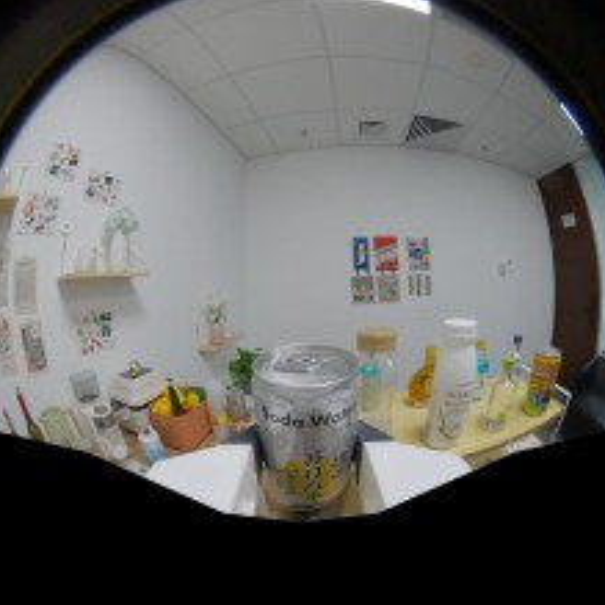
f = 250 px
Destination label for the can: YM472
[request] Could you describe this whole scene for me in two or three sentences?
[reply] A gripper holds a drink can in front of a white-walled room with a tiled ceiling. Assorted bottles stand on a table to the right, while kitchen-style items and a container of produce sit to the left. Small shelves, stickers and posters decorate the walls.
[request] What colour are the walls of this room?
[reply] The walls are white.
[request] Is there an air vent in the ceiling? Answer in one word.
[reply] Yes
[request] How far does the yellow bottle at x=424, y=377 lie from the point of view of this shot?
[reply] Around 31.4 cm.
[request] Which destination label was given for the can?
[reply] YM472
